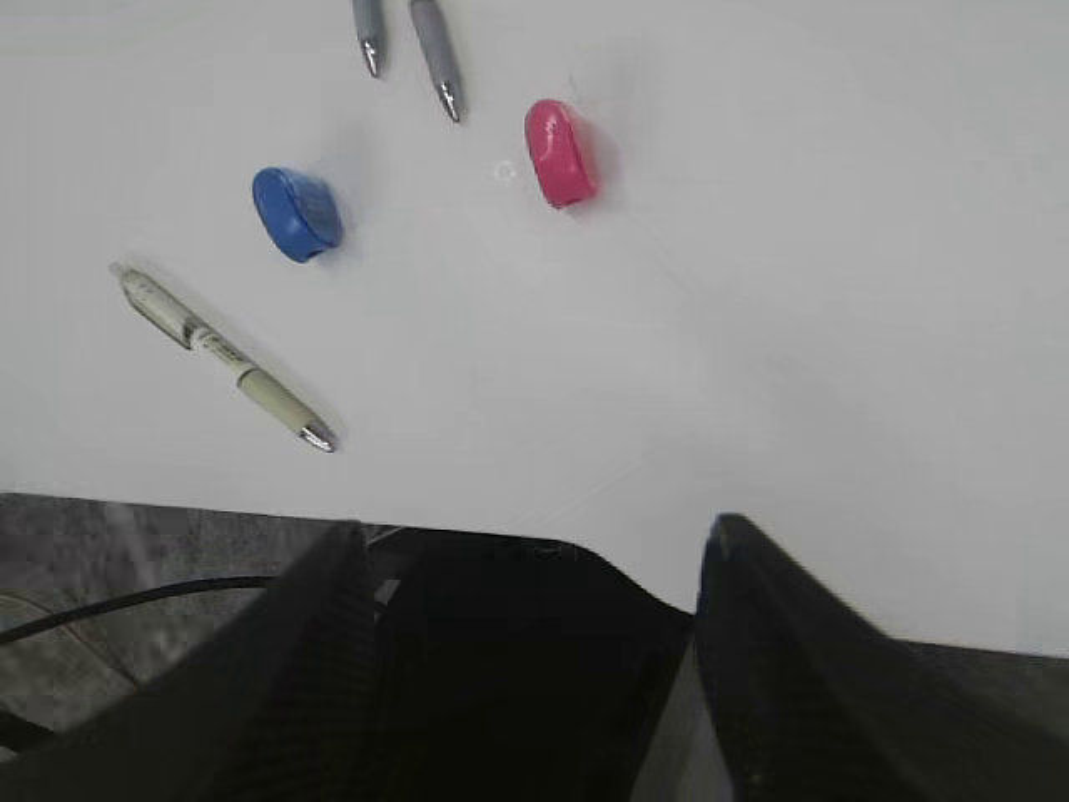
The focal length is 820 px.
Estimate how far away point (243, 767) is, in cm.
7.0
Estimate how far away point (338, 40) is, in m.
0.375
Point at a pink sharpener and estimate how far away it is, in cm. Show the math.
Position in the image: (560, 152)
Opposite edges: (543, 99), (576, 204)
Size in the image = √((576 − 543)² + (204 − 99)²) = 110 px
Real size ≈ 4.1 cm
Depth = focal length × real size ÷ size in the image = 820 × 4.1 ÷ 110 = 30.6 cm
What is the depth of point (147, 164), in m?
0.405
